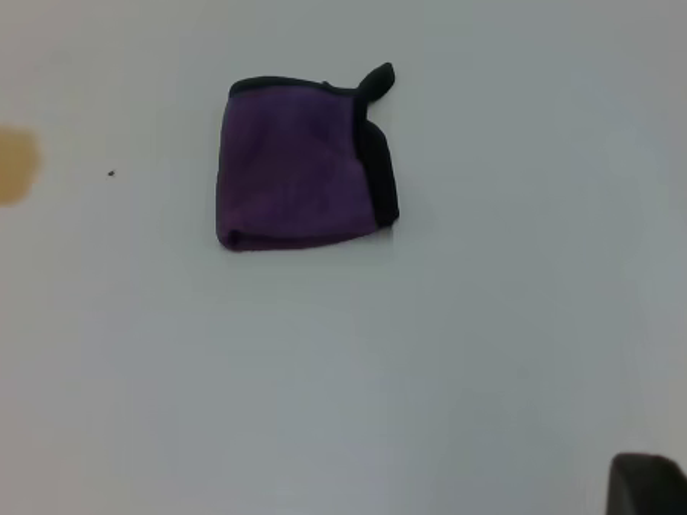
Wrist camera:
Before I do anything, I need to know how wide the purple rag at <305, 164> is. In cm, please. 10.7 centimeters
